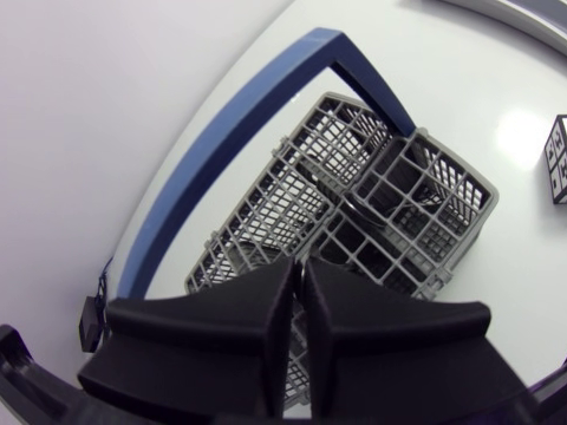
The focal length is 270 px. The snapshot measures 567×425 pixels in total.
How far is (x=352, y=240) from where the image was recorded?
0.513 feet

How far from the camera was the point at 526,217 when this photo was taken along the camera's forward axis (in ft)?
0.550

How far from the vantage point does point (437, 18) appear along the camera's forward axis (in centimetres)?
26.0

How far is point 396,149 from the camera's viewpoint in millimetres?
142

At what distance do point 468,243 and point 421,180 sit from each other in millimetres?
47

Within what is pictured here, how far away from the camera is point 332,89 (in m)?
0.348

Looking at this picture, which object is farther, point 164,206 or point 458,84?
point 458,84

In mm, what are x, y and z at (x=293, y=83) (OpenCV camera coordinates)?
(3, -43, 83)

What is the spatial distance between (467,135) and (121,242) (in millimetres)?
853

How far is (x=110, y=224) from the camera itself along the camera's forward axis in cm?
66.5

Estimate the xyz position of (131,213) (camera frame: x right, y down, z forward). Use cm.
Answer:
(-43.7, 0.9, 68.4)

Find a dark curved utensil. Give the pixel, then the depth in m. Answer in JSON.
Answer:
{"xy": [357, 213], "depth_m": 0.149}

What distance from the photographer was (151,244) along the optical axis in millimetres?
93

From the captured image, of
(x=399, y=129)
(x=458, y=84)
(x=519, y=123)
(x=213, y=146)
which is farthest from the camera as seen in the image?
(x=458, y=84)

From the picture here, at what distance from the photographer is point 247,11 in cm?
48.6

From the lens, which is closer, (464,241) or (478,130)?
(464,241)

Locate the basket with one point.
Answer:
(386, 210)

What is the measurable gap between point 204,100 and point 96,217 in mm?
446

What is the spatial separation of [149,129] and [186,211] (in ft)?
1.931

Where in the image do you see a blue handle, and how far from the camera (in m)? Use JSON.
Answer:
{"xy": [214, 139], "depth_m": 0.086}
